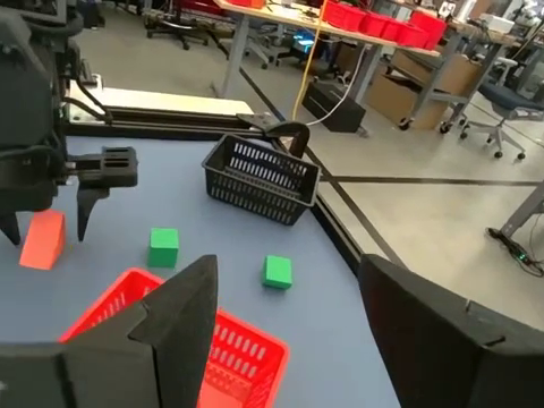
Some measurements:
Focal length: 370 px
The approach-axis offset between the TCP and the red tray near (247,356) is 14.7 cm.
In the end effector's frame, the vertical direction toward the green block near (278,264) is down.
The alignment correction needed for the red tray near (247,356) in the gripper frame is 1.5 cm to the left and 17.0 cm down.
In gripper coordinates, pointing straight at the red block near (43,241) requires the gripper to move down.
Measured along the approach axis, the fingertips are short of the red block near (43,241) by 22.3 cm.
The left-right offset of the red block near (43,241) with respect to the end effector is 21.4 cm to the left.
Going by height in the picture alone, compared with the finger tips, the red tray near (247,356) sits lower.
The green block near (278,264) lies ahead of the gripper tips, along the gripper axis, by 26.5 cm.
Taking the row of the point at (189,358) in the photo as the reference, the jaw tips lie above it.
